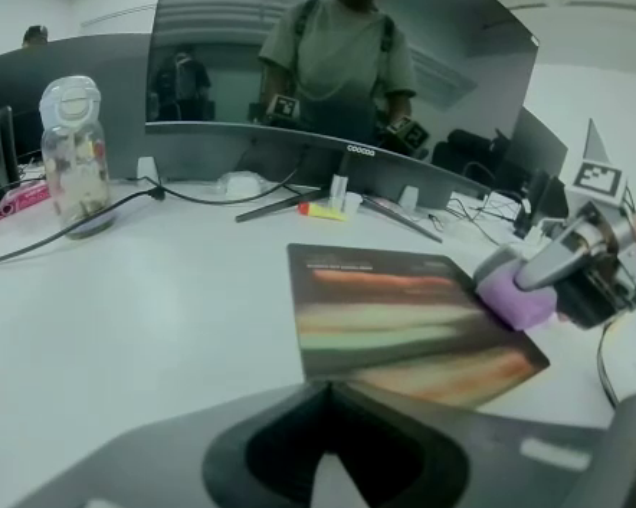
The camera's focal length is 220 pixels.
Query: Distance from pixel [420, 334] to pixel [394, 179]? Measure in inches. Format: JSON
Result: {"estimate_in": 15.6}
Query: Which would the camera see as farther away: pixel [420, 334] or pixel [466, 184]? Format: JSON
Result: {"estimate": "pixel [466, 184]"}
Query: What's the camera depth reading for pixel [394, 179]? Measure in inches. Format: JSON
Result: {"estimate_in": 18.2}
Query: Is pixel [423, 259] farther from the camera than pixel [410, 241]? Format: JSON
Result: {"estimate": false}
